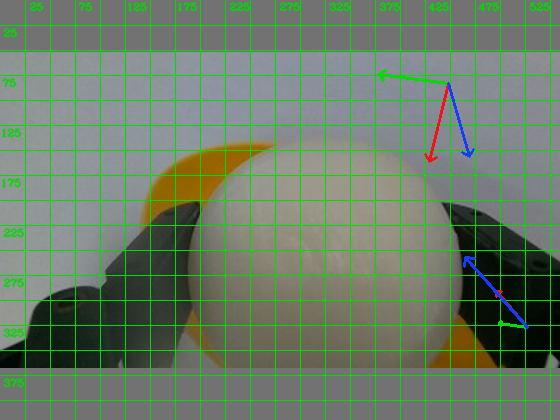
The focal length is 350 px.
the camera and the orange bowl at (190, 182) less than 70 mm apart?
no

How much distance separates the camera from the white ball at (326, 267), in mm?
around 70 mm

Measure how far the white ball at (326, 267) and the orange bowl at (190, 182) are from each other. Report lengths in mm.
around 78 mm

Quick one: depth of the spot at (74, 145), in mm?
around 210 mm

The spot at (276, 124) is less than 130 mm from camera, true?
no

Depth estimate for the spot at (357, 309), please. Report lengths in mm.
around 69 mm

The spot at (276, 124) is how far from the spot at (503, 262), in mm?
around 142 mm

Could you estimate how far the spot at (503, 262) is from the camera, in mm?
around 70 mm

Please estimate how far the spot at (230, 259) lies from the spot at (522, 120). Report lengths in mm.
around 170 mm

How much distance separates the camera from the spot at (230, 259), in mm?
around 75 mm

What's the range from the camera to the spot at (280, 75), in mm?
around 202 mm

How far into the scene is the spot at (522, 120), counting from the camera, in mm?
around 168 mm

